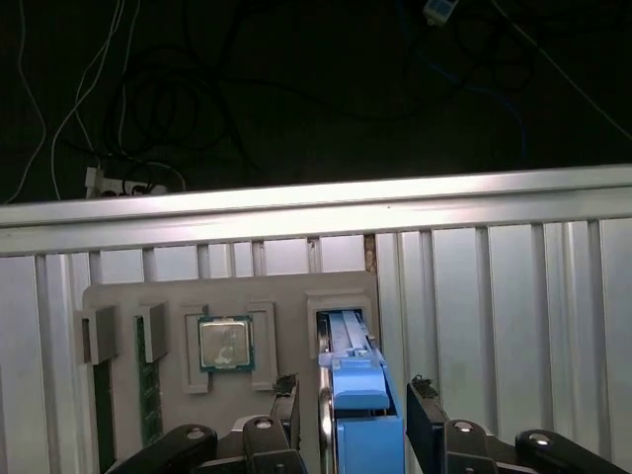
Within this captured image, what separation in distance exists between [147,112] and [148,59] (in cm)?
15.0

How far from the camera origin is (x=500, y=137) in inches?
42.58

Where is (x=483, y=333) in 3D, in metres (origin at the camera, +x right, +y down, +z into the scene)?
(0.119, 0.065, 0.275)

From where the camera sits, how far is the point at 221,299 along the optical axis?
267 mm

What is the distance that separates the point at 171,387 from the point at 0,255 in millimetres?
157

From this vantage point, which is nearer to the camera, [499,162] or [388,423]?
[388,423]

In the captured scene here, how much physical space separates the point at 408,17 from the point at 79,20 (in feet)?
3.11

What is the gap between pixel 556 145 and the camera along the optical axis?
1.08 meters

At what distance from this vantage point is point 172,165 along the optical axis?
111.7cm

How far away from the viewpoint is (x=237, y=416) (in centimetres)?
26.9

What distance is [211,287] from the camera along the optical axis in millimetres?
269

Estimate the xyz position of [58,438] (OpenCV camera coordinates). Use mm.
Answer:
(-187, 143, 280)

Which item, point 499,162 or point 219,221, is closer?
point 219,221

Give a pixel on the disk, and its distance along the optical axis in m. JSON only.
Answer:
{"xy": [360, 434], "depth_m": 0.119}

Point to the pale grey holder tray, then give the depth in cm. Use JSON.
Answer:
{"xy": [277, 297], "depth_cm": 26.8}

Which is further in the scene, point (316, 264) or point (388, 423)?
point (316, 264)

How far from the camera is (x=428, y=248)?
0.905 ft

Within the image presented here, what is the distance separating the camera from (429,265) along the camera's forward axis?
0.28 meters

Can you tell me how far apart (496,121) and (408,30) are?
1.161 feet
